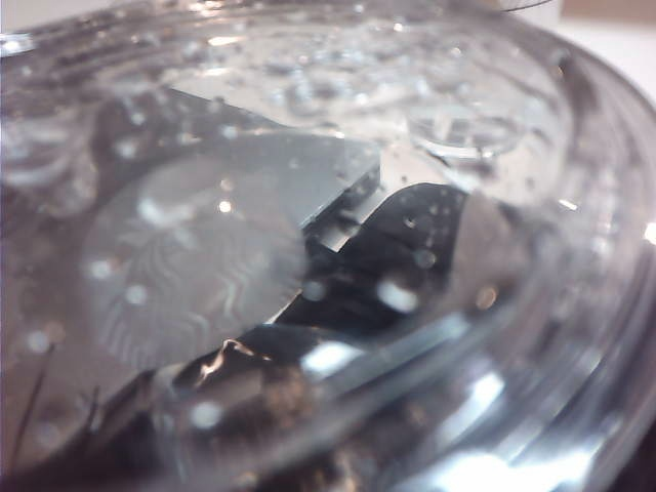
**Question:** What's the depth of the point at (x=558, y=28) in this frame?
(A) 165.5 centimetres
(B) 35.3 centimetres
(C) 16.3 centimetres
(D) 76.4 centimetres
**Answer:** B

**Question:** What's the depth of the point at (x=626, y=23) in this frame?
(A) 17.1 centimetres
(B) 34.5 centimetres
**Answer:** B

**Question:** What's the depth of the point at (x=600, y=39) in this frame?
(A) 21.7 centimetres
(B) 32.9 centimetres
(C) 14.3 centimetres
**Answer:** B

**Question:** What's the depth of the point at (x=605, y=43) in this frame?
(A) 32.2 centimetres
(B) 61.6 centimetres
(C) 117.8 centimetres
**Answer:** A

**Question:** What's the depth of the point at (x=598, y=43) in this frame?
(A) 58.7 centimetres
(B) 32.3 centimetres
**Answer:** B

